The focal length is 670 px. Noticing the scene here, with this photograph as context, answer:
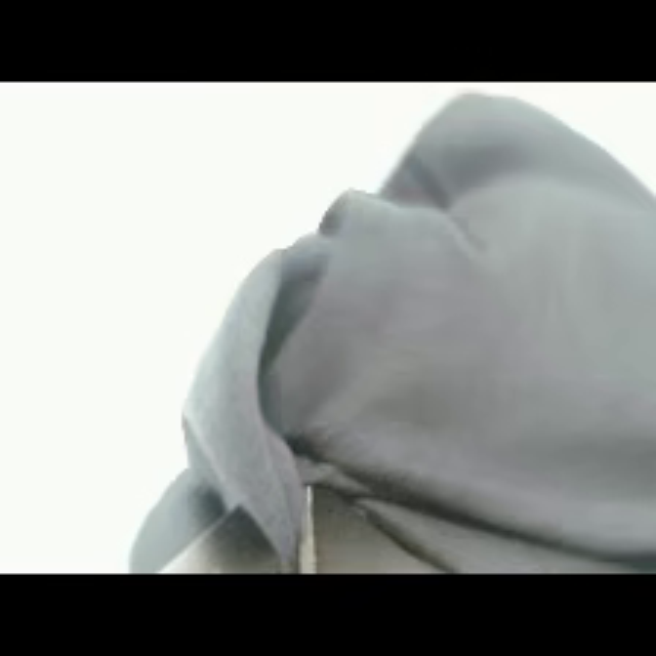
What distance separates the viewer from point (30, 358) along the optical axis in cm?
35.5

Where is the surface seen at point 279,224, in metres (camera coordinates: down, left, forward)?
(-0.065, 0.002, 0.312)

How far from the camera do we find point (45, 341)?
353mm

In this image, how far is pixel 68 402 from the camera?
351 millimetres

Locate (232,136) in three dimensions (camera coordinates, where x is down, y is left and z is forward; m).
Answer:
(-0.109, 0.025, 0.320)

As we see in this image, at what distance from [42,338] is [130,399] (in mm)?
60

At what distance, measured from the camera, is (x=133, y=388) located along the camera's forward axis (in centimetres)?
34.0

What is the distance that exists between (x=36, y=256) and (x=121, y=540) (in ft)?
0.508

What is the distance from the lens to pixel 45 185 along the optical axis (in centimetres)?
34.9

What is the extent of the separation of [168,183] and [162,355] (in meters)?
0.085

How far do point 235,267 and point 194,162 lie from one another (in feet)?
0.185

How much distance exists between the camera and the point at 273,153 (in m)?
0.314

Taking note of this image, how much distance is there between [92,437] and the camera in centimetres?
34.9

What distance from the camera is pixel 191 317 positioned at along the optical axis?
0.328m

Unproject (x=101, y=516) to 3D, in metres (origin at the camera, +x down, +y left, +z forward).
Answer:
(0.080, 0.096, 0.351)

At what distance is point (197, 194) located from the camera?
0.326 metres

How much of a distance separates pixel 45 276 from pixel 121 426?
0.088m
